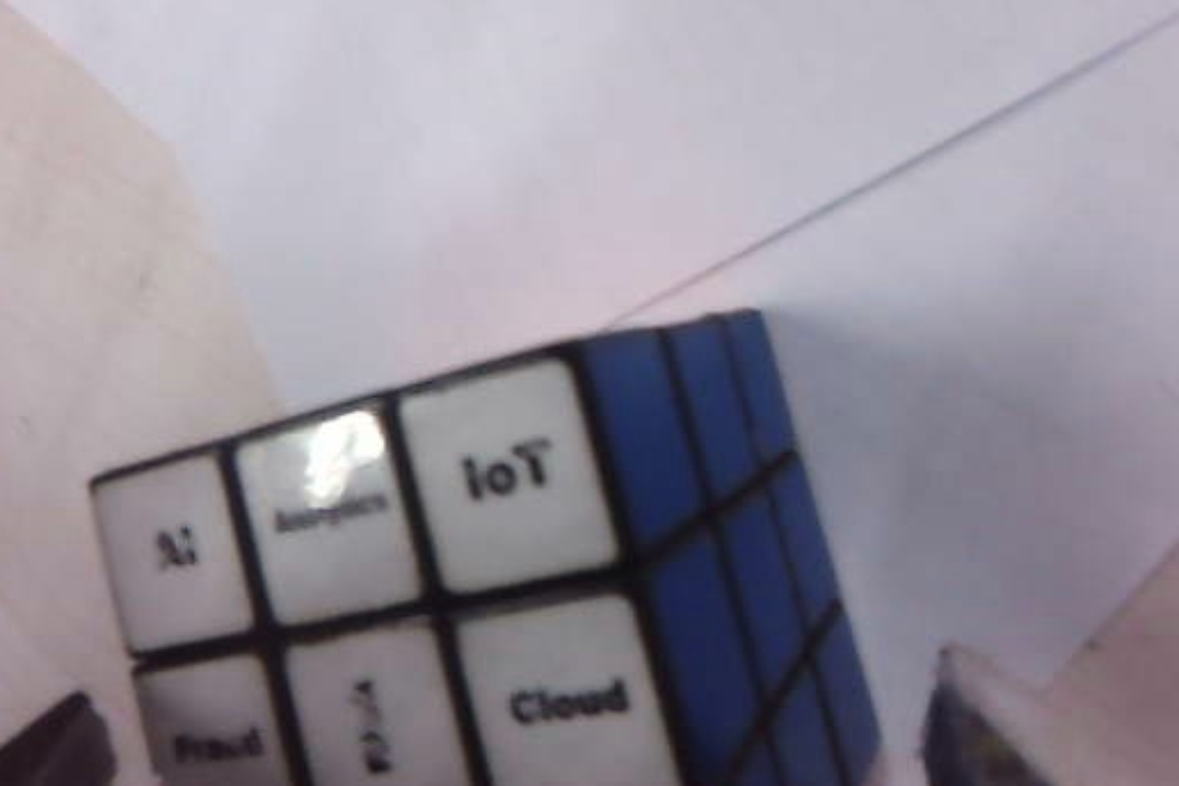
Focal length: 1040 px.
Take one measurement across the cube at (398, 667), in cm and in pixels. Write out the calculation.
True size: about 7.8 cm
Endpoints: (145, 727), (830, 566)
Size in the image = sqrt((830 - 145)^2 + (727 - 566)^2) = 704 px
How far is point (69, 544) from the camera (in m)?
0.191
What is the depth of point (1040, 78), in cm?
12.2
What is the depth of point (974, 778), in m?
0.086
